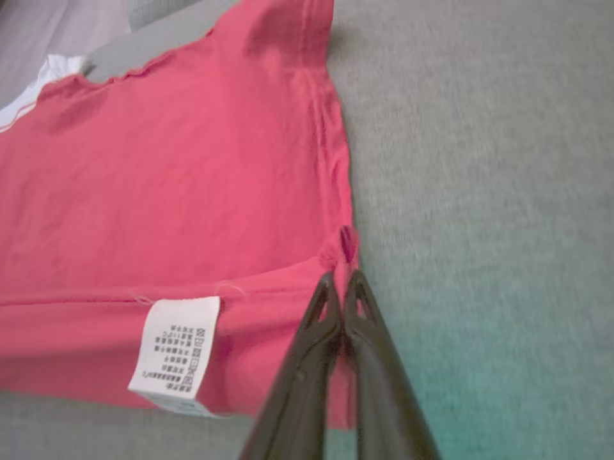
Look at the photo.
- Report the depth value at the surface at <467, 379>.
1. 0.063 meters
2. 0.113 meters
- 2. 0.113 meters
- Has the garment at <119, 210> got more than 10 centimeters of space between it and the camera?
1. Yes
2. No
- 1. Yes
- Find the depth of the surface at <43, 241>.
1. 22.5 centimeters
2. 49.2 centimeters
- 1. 22.5 centimeters
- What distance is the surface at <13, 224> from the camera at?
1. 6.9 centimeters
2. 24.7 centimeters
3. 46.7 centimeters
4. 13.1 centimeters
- 2. 24.7 centimeters
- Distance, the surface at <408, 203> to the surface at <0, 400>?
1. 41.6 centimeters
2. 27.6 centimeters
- 2. 27.6 centimeters
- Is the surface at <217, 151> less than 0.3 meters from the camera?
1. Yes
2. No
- 1. Yes
